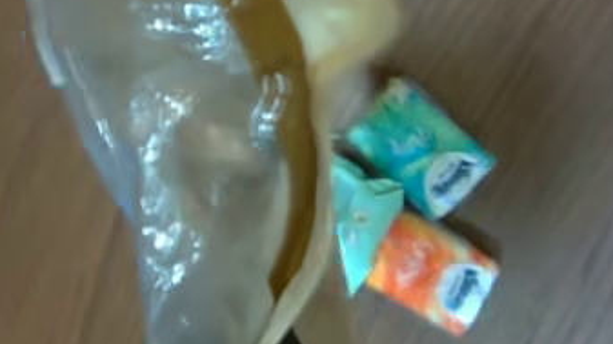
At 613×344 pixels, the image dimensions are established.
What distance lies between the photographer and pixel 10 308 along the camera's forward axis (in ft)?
1.609

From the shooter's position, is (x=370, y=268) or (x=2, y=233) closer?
(x=370, y=268)

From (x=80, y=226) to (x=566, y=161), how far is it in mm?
350

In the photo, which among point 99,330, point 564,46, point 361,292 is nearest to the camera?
point 564,46

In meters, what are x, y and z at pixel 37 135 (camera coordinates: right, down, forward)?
(-0.219, -0.029, 0.462)

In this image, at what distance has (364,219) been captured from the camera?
1.165 ft

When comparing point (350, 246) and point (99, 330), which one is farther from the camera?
point (99, 330)

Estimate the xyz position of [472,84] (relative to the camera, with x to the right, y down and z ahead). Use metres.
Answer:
(0.101, -0.054, 0.370)

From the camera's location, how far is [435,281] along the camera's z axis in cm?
36.8

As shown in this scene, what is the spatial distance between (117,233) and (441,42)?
0.907 feet

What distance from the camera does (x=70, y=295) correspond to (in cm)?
47.2

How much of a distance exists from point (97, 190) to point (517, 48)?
0.317 m

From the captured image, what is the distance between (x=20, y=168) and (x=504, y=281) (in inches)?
14.75

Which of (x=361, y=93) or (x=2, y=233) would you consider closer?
(x=361, y=93)

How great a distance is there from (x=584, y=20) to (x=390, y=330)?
0.741 ft

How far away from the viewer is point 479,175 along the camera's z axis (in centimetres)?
35.4

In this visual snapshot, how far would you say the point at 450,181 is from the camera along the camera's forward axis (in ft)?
1.156

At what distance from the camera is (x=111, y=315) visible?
463mm

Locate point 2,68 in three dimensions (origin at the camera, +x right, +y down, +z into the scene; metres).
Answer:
(-0.252, -0.085, 0.462)

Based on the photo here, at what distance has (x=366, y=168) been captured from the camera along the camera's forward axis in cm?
36.5

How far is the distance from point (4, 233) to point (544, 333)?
1.359 feet

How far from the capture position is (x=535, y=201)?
0.370m

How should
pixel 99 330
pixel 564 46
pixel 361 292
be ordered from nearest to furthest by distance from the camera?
pixel 564 46 < pixel 361 292 < pixel 99 330
